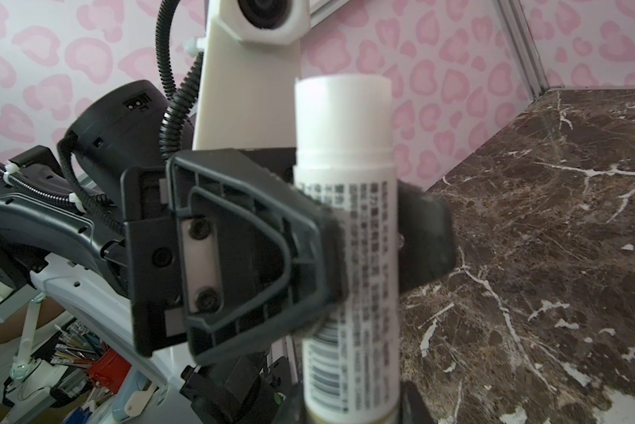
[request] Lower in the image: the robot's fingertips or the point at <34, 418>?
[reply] The point at <34, 418> is lower in the image.
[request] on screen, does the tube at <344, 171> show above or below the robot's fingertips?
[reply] The tube at <344, 171> appears above the robot's fingertips in the 2D image.
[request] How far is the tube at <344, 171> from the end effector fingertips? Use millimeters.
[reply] The tube at <344, 171> is 57 mm away.
